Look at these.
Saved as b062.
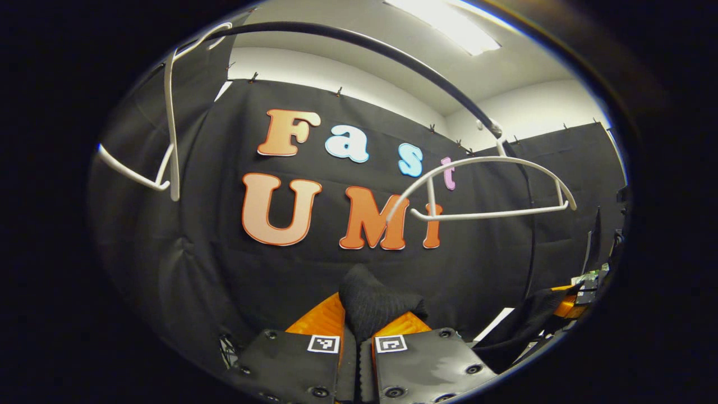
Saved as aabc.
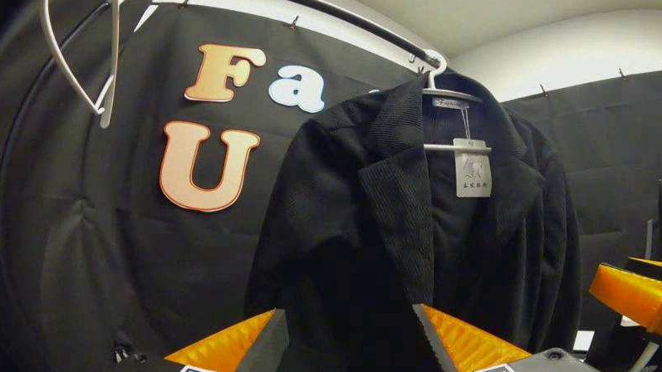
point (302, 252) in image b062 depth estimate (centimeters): 64
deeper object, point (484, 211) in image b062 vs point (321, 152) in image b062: point (484, 211) in image b062
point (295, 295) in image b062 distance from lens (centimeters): 60
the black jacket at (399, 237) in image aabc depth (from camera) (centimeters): 25
